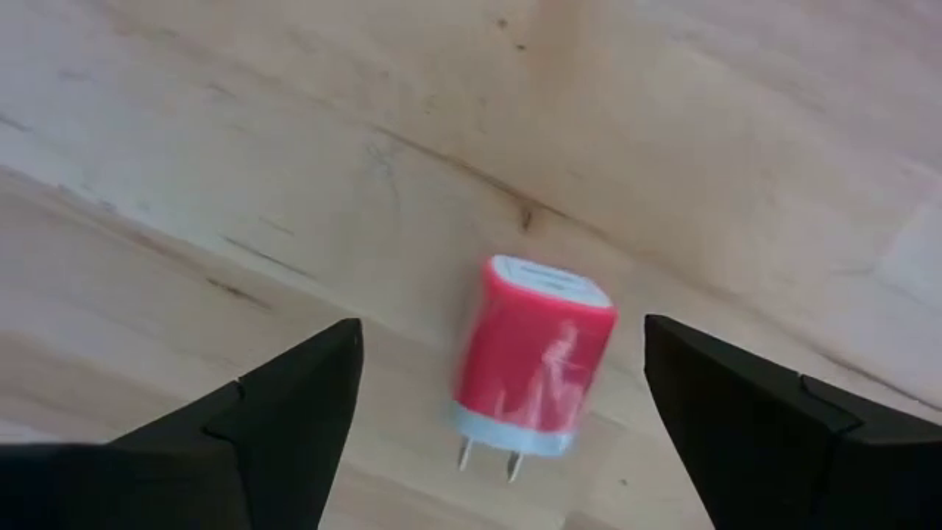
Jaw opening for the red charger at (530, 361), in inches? It measures about 1.2 in.
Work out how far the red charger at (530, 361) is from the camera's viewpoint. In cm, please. It's 10.3 cm away.
